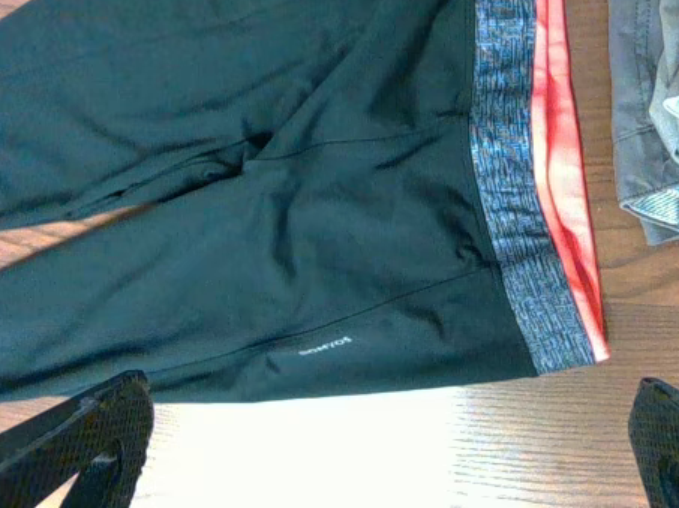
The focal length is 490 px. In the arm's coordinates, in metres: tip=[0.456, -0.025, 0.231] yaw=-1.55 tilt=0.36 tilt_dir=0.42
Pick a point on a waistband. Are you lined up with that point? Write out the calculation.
Waistband: at (516, 165)
Going straight down, the gripper lands at: (443, 254)
Offset right in the picture ≈ 0.046 m
Offset up in the picture ≈ 0.059 m
Picture right, in the arm's axes = (cos(yaw), sin(yaw)) = (cos(-1.55), sin(-1.55)) = (0.021, -1.000)
Picture up, in the arm's axes = (-sin(yaw), cos(yaw)) = (1.000, 0.021)
Move = offset right · picture right + offset up · picture up = 0.046 · (0.021, -1.000) + 0.059 · (1.000, 0.021) = (0.060, -0.045) m
New position = tip + move = (0.456, -0.025) + (0.060, -0.045) = (0.516, -0.070) m
Length of the move = √(0.060² + (-0.045)²) = 0.075 m
Lined up (within 0.02 m)? 0.075 ≥ 0.02, so no
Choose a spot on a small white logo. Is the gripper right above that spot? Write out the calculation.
Small white logo: at (324, 348)
Going straight down, the gripper lands at: (443, 254)
Offset right in the picture ≈ -0.085 m
Offset up in the picture ≈ -0.072 m
Picture right, in the arm's axes = (cos(yaw), sin(yaw)) = (cos(-1.55), sin(-1.55)) = (0.021, -1.000)
Picture up, in the arm's axes = (-sin(yaw), cos(yaw)) = (1.000, 0.021)
Move = offset right · picture right + offset up · picture up = -0.085 · (0.021, -1.000) + (-0.072) · (1.000, 0.021) = (-0.074, 0.083) m
New position = tip + move = (0.456, -0.025) + (-0.074, 0.083) = (0.382, 0.058) m
Length of the move = √((-0.074)² + 0.083²) = 0.111 m
Lined up (within 0.02 m)? 0.111 ≥ 0.02, so no
